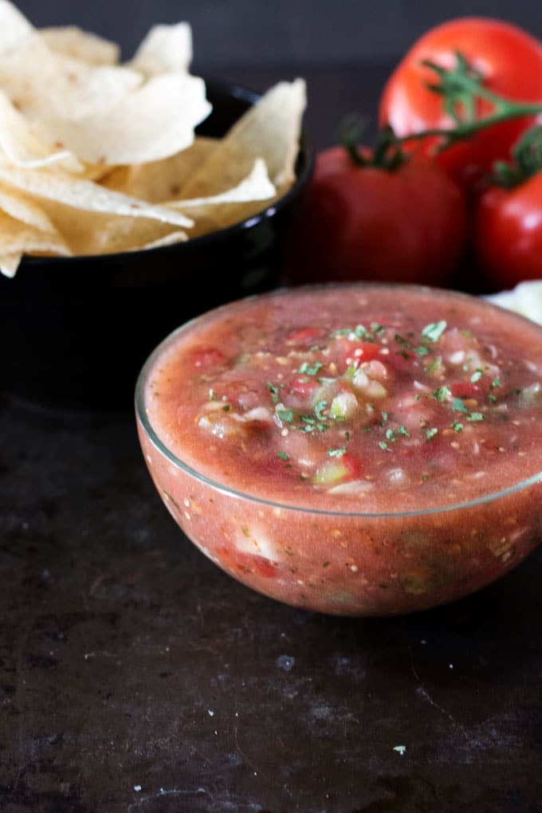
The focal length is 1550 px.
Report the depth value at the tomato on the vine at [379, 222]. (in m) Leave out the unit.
0.60
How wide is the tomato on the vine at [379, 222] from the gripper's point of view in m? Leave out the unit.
0.07
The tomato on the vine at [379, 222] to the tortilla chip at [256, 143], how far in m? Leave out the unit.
0.06
